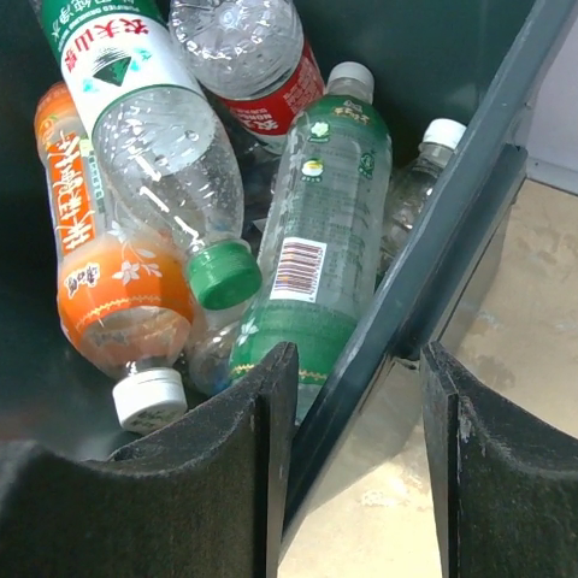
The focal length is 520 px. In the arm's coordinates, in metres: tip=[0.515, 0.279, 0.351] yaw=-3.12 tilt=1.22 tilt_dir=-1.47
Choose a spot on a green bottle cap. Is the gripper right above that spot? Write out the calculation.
Green bottle cap: pixel (222, 271)
Where the gripper would land: (359, 351)
Gap right in the picture ≈ -0.071 m
Gap up in the picture ≈ 0.049 m
Picture right, in the arm's axes = (cos(yaw), sin(yaw)) = (cos(-3.12), sin(-3.12)) = (-1.000, -0.022)
Picture up, in the arm's axes = (-sin(yaw), cos(yaw)) = (0.022, -1.000)
Move = gap right * picture right + gap up * picture up = -0.071 * (-1.000, -0.022) + 0.049 * (0.022, -1.000) = (0.072, -0.047) m
Goal = tip + move = (0.515, 0.279) + (0.072, -0.047) = (0.587, 0.232) m
Length of the move = sqrt(0.072^2 + (-0.047)^2) = 0.086 m
Lined up (within 0.02 m)? 0.086 >= 0.02, so no
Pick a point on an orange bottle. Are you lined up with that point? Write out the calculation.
Orange bottle: pixel (130, 312)
Where the gripper would land: (359, 351)
Gap right in the picture ≈ -0.120 m
Gap up in the picture ≈ 0.036 m
Picture right, in the arm's axes = (cos(yaw), sin(yaw)) = (cos(-3.12), sin(-3.12)) = (-1.000, -0.022)
Picture up, in the arm's axes = (-sin(yaw), cos(yaw)) = (0.022, -1.000)
Move = gap right * picture right + gap up * picture up = -0.120 * (-1.000, -0.022) + 0.036 * (0.022, -1.000) = (0.121, -0.033) m
Goal = tip + move = (0.515, 0.279) + (0.121, -0.033) = (0.636, 0.246) m
Length of the move = sqrt(0.121^2 + (-0.033)^2) = 0.125 m
Lined up (within 0.02 m)? 0.125 >= 0.02, so no
